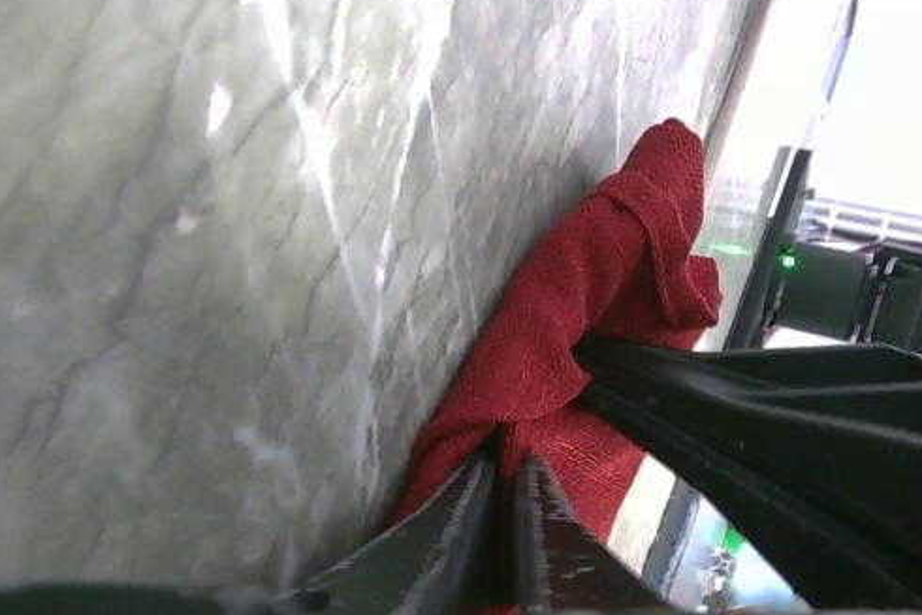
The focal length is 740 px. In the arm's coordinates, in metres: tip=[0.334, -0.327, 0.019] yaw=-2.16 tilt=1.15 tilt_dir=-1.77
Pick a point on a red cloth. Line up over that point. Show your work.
Red cloth: pixel (612, 273)
Going straight down, the gripper lands at: (502, 470)
Offset right in the picture ≈ 0.031 m
Offset up in the picture ≈ 0.033 m
Picture right, in the arm's axes = (cos(yaw), sin(yaw)) = (cos(-2.16), sin(-2.16)) = (-0.556, -0.831)
Picture up, in the arm's axes = (-sin(yaw), cos(yaw)) = (0.831, -0.556)
Move = offset right × picture right + offset up × picture up = 0.031 × (-0.556, -0.831) + 0.033 × (0.831, -0.556) = (0.010, -0.044) m
New position = tip + move = (0.334, -0.327) + (0.010, -0.044) = (0.344, -0.371) m
Distance to move = √(0.010² + (-0.044)²) = 0.045 m
Lined up before the move (within 0.02 m)? 0.045 ≥ 0.02, so no
